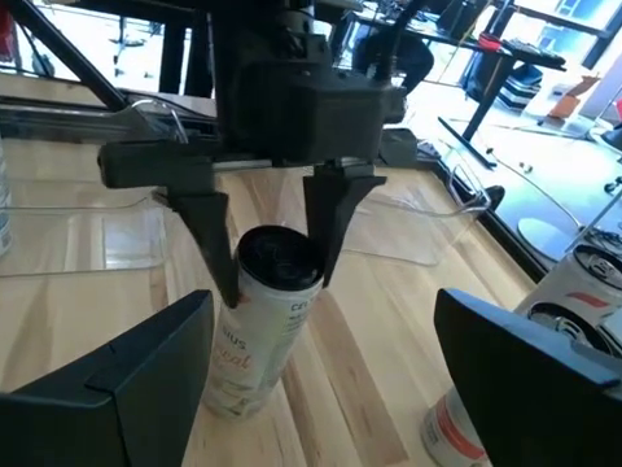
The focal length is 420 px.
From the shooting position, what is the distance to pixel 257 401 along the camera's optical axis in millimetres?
314

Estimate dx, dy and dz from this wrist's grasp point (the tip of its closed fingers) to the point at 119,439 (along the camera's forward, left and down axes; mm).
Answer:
(-51, 33, 11)

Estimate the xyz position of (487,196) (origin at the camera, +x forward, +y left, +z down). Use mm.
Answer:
(708, -291, -61)

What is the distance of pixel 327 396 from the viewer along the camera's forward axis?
36.9cm

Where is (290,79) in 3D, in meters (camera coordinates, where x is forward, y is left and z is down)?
(0.187, 0.009, -0.069)

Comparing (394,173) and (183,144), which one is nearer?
(183,144)

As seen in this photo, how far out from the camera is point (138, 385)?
0.208 ft

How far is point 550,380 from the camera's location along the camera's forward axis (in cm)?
6.8

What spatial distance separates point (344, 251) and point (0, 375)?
1.208 ft

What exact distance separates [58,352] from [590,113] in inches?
197.46

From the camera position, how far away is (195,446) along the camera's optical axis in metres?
0.302

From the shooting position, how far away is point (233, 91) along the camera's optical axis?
0.209 m

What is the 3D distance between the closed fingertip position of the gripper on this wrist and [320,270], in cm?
14.6

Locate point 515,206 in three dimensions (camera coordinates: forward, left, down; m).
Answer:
(2.930, -1.388, -0.181)

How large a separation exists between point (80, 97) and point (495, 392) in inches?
27.56

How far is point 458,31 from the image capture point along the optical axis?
2640 mm

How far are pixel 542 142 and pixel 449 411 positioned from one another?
4473 millimetres

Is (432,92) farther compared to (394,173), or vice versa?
(432,92)

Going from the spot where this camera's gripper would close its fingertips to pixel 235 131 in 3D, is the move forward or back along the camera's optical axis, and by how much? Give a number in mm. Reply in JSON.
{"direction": "forward", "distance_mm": 104}

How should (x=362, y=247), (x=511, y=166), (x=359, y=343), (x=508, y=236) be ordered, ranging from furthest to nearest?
1. (x=511, y=166)
2. (x=508, y=236)
3. (x=362, y=247)
4. (x=359, y=343)

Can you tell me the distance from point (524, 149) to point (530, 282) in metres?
3.696

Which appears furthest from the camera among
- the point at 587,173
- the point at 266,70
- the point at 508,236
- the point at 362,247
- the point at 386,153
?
the point at 587,173

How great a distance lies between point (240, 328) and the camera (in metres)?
0.257

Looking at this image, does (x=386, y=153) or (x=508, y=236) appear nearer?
(x=386, y=153)

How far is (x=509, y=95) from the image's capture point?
4063 millimetres

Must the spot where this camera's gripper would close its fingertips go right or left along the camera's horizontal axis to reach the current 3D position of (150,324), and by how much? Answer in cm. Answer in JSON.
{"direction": "left", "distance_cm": 3.6}

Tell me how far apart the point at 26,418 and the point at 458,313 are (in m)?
0.082
